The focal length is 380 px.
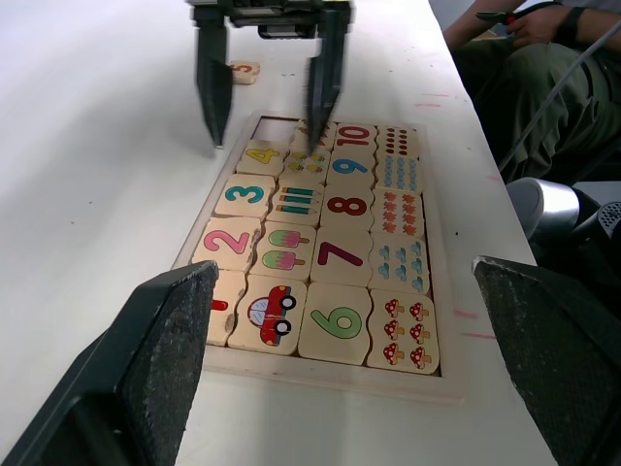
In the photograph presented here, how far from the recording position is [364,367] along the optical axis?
0.492 feet

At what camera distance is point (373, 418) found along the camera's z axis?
13.7 cm

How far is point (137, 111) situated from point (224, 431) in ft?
0.803

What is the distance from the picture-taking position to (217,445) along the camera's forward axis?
129 mm

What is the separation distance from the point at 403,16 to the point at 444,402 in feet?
1.573

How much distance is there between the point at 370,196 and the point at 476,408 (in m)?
0.120

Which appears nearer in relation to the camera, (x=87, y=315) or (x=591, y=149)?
(x=87, y=315)

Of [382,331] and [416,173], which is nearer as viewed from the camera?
[382,331]

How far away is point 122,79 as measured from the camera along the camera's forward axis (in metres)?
0.326

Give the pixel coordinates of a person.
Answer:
[524, 38]

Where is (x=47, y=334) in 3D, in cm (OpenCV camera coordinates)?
(-10.9, 4.2, 15.5)

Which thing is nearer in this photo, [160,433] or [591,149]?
[160,433]

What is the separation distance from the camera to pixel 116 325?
2.50 inches

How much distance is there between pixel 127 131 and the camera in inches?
10.48

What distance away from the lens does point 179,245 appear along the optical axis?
19.2 centimetres

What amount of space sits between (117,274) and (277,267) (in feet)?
0.244

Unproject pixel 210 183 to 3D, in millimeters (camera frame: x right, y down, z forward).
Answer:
(-60, -28, 227)

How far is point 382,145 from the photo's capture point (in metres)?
0.260
